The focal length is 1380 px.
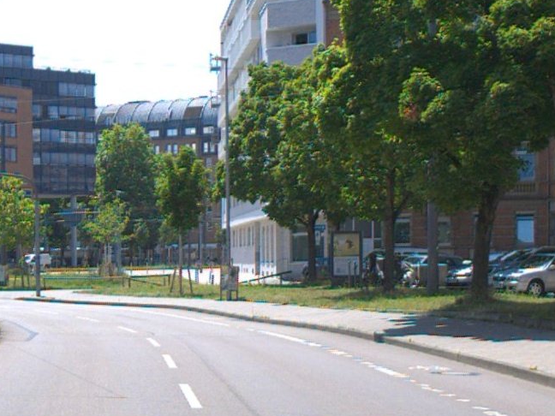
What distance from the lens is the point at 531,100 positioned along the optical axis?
27.7 m

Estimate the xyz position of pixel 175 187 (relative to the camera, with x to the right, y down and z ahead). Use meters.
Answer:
(-4.38, -0.87, 59.02)

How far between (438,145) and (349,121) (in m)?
3.15

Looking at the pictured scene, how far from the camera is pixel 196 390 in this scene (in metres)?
17.5

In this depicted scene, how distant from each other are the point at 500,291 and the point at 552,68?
10915 millimetres

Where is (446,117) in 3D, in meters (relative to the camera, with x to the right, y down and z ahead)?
(3.52, -1.80, 29.65)

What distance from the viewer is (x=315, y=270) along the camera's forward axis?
7266 centimetres

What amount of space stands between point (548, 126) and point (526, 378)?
10873 mm

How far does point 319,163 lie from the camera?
173 ft

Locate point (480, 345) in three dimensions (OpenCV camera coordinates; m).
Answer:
(3.74, 2.45, 26.27)

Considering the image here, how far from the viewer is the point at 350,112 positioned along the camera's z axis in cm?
3317

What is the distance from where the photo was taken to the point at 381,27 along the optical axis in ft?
110

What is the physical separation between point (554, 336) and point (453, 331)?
363 centimetres

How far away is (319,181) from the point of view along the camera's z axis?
168 feet

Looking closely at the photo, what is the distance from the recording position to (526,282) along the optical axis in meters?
44.3

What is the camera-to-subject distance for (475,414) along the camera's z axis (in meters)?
15.5

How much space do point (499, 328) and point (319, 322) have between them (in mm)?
7385
